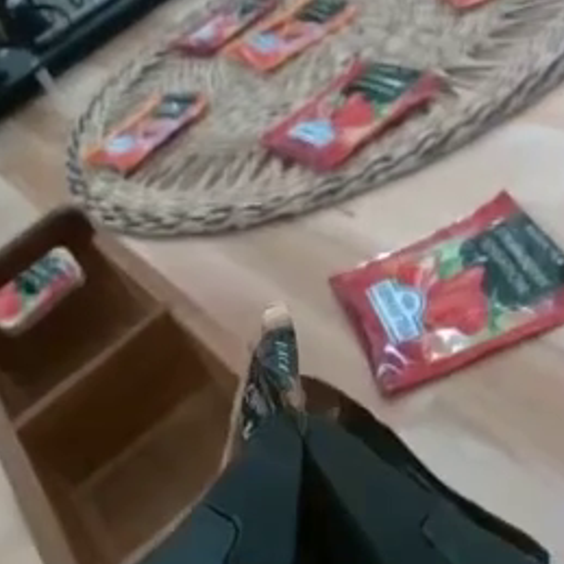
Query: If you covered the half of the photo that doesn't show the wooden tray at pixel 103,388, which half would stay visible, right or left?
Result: Left.
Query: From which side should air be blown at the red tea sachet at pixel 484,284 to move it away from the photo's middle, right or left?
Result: Left.
